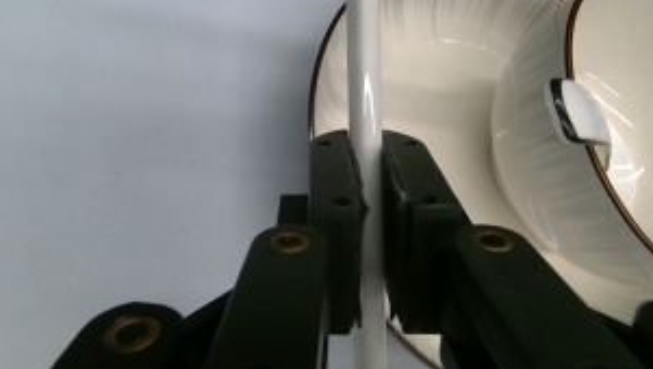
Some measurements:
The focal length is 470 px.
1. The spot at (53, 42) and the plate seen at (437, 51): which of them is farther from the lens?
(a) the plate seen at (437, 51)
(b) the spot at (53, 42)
a
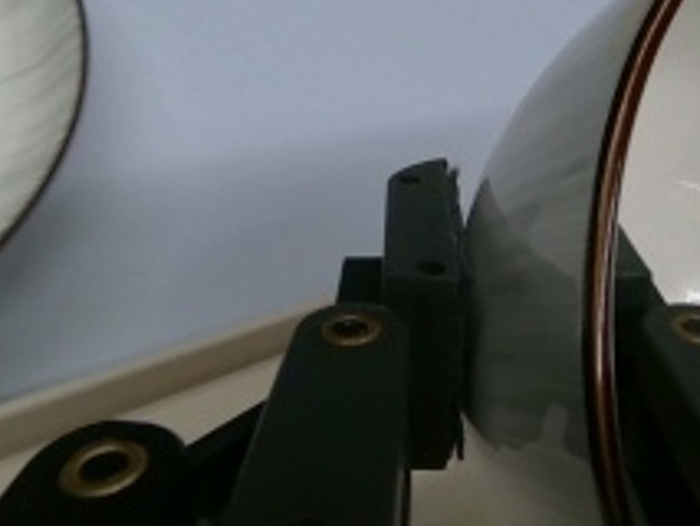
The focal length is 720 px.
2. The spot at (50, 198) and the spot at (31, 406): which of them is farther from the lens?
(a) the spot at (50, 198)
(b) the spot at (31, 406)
a
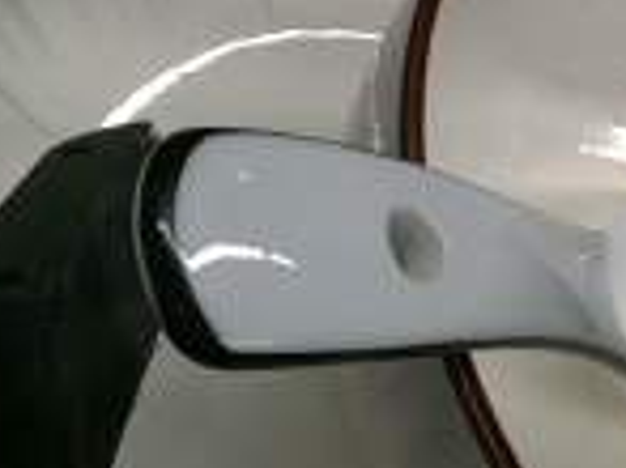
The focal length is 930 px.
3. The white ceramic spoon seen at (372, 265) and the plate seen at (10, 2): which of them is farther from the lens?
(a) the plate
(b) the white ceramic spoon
a
